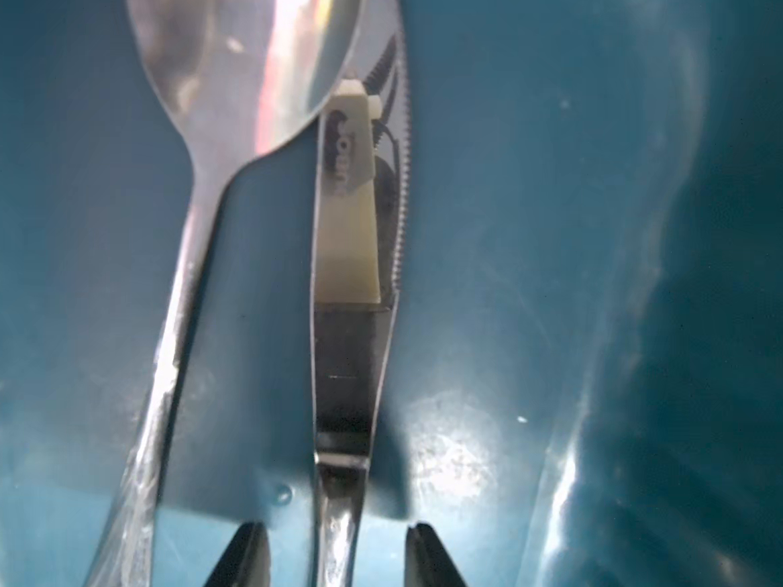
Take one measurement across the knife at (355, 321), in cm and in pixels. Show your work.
Real span ≈ 1.6 cm
Opposite edges: (311, 319), (392, 323)
Span in pixels = √((392 − 311)² + (323 − 319)²) = 81 px
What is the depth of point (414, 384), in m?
0.095
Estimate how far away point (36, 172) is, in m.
0.081
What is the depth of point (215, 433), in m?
0.097
